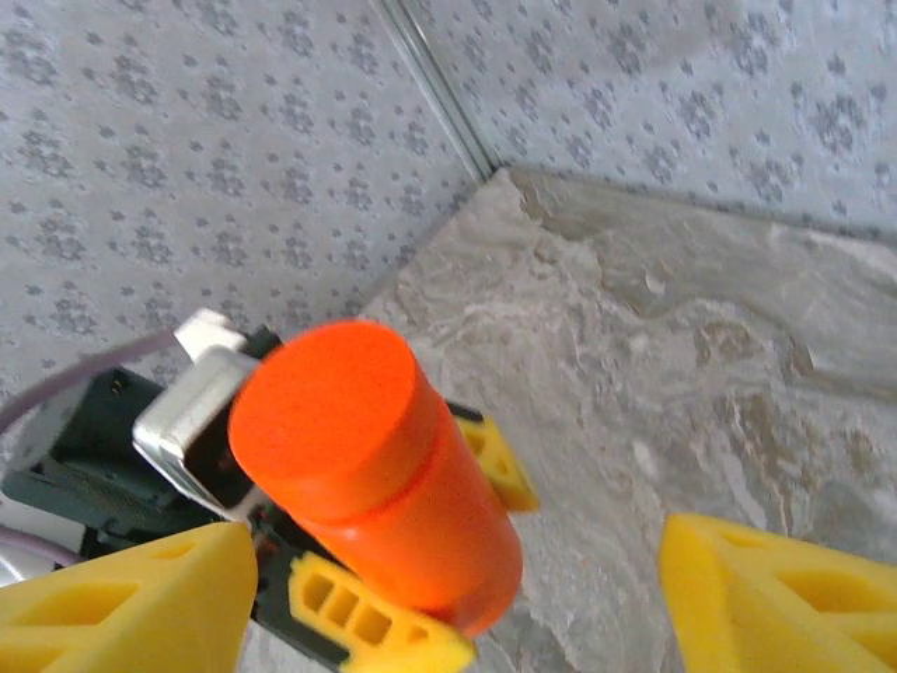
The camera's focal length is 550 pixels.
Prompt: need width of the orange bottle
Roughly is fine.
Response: About 2 inches

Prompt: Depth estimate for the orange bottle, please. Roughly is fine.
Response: About 5 inches

